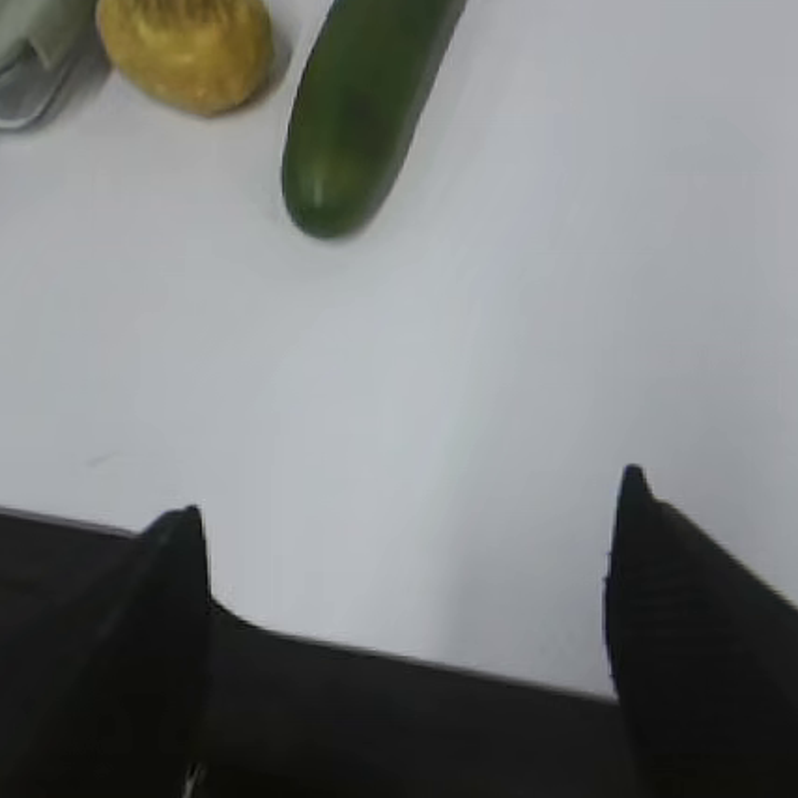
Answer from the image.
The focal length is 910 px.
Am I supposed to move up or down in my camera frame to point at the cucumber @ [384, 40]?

up

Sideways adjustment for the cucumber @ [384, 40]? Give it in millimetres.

left by 5

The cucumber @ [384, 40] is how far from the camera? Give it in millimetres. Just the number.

382

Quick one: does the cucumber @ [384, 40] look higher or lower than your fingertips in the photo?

higher

